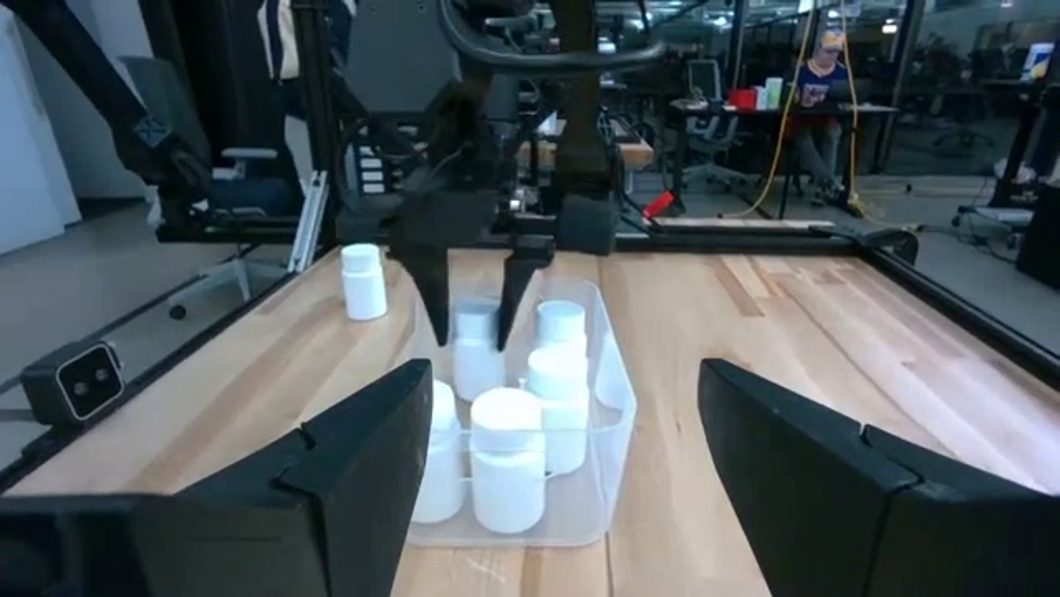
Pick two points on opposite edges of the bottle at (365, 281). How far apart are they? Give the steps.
Physical span ≈ 3.9 cm
Endpoints: (342, 284), (384, 279)
Span in pixels = sqrt((384 - 342)^2 + (284 - 279)^2) = 42 px
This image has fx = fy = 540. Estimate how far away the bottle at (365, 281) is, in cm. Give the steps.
Distance = focal length * physical span / span in pixels = 540 * 3.9 / 42 = 50.1 cm
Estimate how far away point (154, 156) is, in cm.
71.4
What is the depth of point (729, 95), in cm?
335.5
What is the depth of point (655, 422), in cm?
38.3
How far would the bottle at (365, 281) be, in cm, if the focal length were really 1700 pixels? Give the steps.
Distance = focal length * physical span / span in pixels = 1700 * 3.9 / 42 = 157.9 cm
